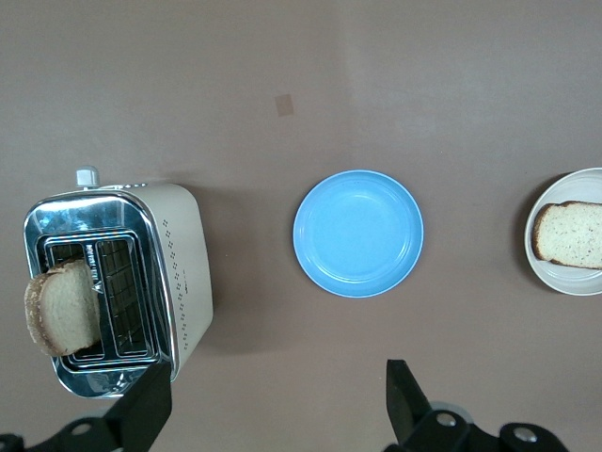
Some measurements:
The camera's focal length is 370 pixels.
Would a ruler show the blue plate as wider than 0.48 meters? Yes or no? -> No
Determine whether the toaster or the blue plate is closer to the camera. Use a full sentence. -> Out of the toaster and the blue plate, closest to the camera is the toaster.
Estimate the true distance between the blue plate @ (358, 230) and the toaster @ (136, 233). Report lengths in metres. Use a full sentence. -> The segment joining the blue plate @ (358, 230) and the toaster @ (136, 233) has a length of 0.320 meters.
